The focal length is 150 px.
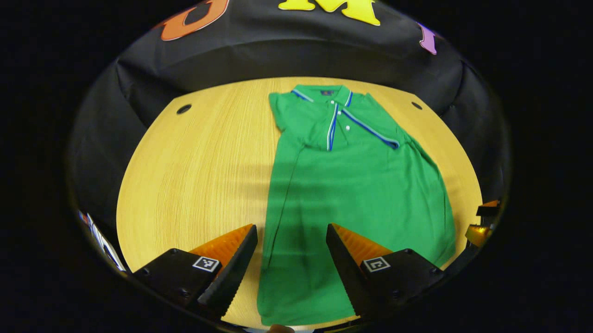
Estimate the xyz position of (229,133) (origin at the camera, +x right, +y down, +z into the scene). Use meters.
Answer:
(-0.133, -0.082, 0.267)

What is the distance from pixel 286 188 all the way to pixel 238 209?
0.072 meters

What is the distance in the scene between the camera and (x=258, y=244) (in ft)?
0.526

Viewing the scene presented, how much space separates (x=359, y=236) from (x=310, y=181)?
11.3cm

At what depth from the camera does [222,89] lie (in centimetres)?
39.2

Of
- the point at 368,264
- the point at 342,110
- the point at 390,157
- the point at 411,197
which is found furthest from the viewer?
the point at 342,110

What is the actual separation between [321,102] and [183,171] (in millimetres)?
342

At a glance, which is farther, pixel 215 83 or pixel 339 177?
pixel 215 83

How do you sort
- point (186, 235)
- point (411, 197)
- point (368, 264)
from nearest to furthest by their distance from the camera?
point (368, 264) → point (186, 235) → point (411, 197)

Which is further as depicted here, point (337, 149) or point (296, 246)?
point (337, 149)

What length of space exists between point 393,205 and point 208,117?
446 mm

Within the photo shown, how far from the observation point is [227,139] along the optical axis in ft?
0.847

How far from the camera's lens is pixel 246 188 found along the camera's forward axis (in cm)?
20.2

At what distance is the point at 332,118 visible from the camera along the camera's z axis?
0.926 ft

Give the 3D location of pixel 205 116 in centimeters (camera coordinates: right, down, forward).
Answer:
(-23.9, -16.2, 31.5)

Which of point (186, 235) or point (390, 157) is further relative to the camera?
point (390, 157)

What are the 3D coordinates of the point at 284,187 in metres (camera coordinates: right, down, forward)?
(-0.015, 0.026, 0.201)

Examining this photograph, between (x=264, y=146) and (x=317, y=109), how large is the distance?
162mm

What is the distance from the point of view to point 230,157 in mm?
233

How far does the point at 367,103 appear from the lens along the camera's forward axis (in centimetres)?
32.9

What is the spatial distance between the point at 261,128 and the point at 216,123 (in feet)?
0.401

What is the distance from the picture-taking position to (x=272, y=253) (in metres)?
0.152

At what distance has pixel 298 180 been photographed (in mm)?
207
